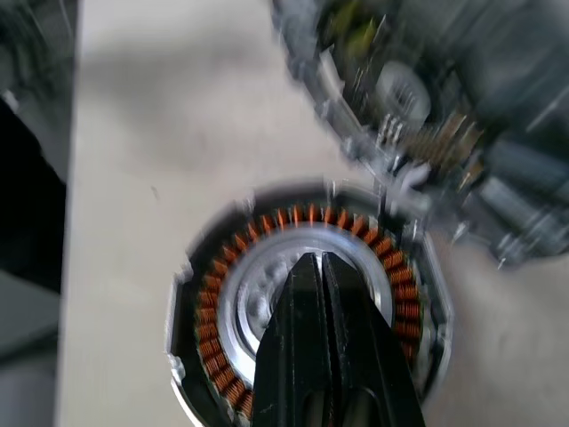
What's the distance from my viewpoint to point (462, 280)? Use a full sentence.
Seen from the camera, point (462, 280) lies at a depth of 12.6 centimetres.
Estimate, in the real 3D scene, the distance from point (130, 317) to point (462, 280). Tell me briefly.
Between point (130, 317) and point (462, 280), the distance is 13.3 centimetres.
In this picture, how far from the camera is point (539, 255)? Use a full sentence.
In this image, the depth of point (539, 255) is roughly 6.8 centimetres.
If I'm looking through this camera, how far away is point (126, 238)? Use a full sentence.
The distance from the camera to point (126, 238) comes out to 17.2 centimetres.
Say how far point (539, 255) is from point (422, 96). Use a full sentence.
The actual distance between point (539, 255) and point (422, 96) is close to 3.9 centimetres.
